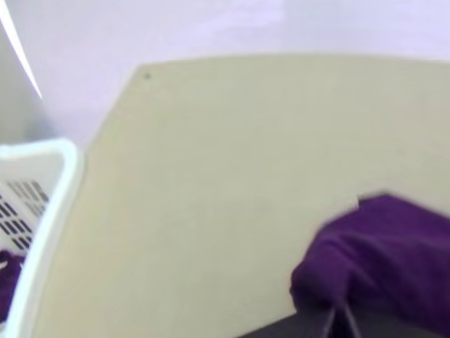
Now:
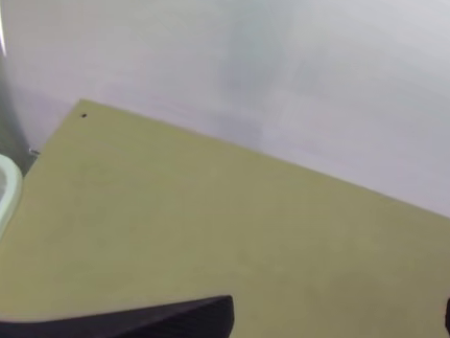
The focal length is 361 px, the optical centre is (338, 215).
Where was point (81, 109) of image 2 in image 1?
[142, 72]
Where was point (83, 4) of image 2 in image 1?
out of view
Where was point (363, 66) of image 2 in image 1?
out of view
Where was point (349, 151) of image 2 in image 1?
[449, 55]
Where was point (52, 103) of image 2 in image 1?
[101, 115]
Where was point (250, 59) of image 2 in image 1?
out of view
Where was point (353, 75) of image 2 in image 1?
out of view
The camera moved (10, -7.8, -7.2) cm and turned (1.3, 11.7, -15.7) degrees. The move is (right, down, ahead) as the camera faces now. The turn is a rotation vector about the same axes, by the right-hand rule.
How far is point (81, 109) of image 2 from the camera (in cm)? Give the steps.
Same point in image 1: (142, 72)
Lens distortion: too large to triangulate
Depth: about 36.5 cm
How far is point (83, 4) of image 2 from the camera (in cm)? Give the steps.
Same point in image 1: out of view, so can't triangulate
Depth: about 37.7 cm
